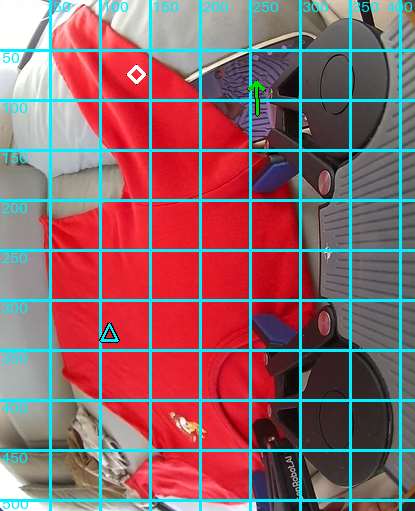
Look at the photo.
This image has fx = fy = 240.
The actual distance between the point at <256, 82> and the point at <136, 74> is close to 5 inches.
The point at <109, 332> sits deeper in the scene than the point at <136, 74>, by 5 inches.
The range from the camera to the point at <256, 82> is 6 inches.
